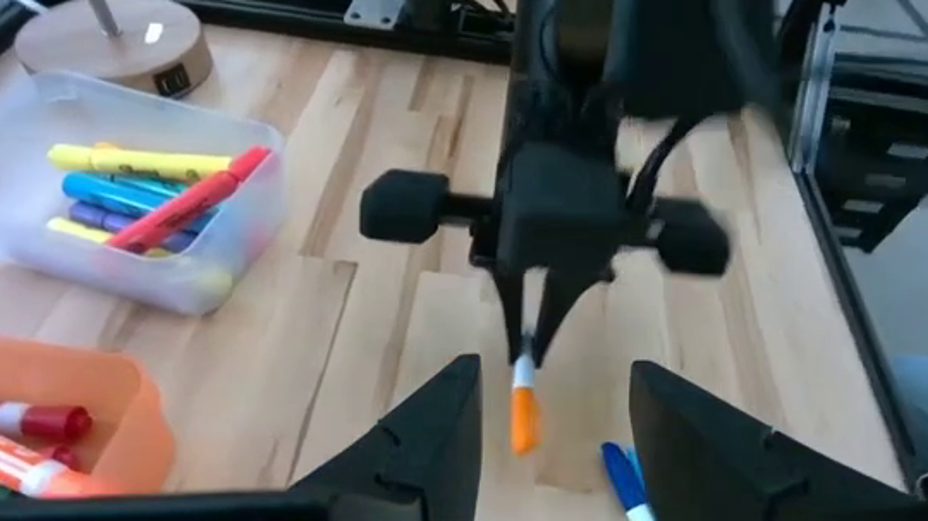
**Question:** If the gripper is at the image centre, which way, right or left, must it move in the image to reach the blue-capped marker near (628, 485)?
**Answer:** Right

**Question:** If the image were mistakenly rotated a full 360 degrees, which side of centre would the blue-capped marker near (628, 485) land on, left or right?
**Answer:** Right

